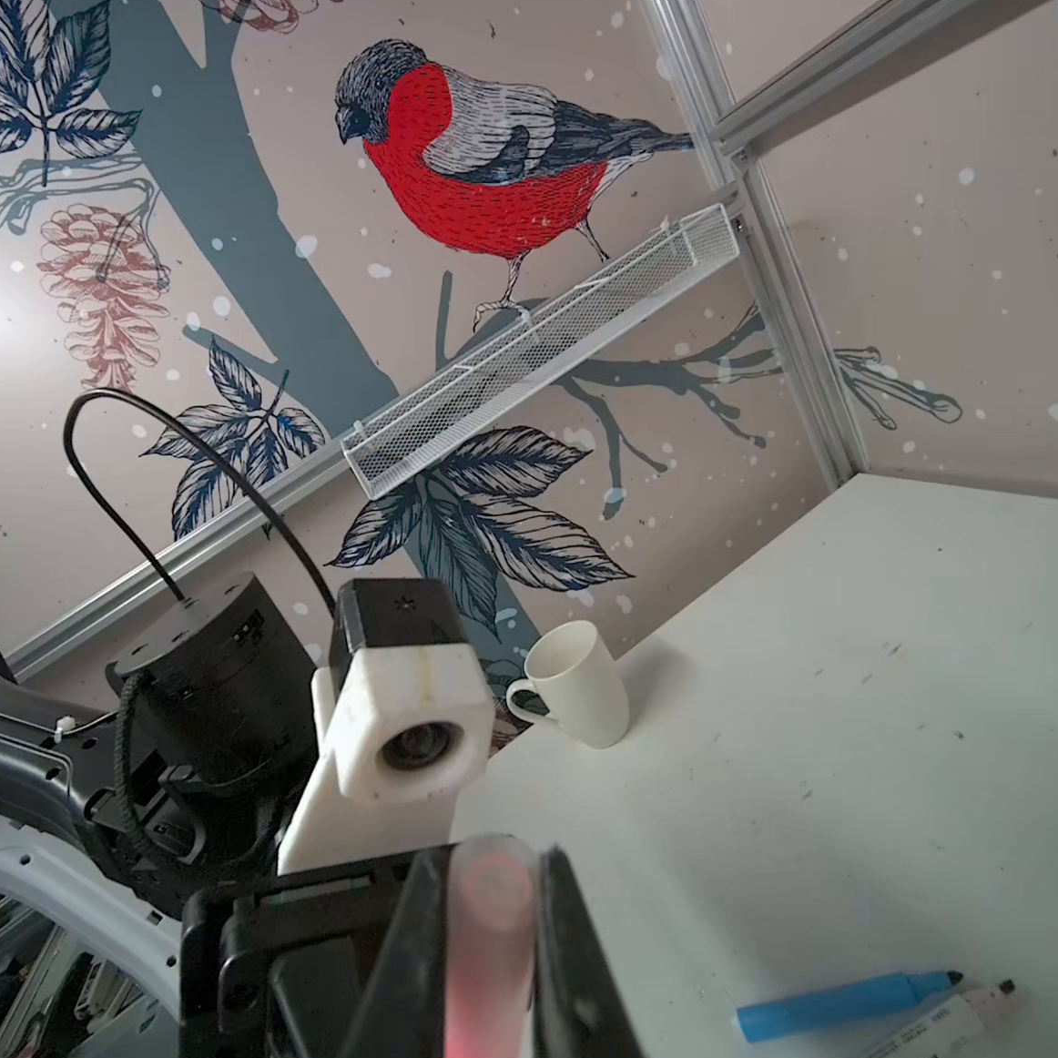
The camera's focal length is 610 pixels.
Query: From the camera's point of view, is the white mug or the uncapped blue pen at column 839, row 1004 farther away?
Result: white mug
Query: I'm wondering whether the white mug is less wide than 5.3 cm. True or false?
Result: false
Query: checking depth order, the translucent cap or the white pen at column 930, row 1029 nearer the camera?
Result: translucent cap
Query: Can you see whether the white table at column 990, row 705 or the pink pen at column 465, row 1024 is farther from the camera?
Result: white table
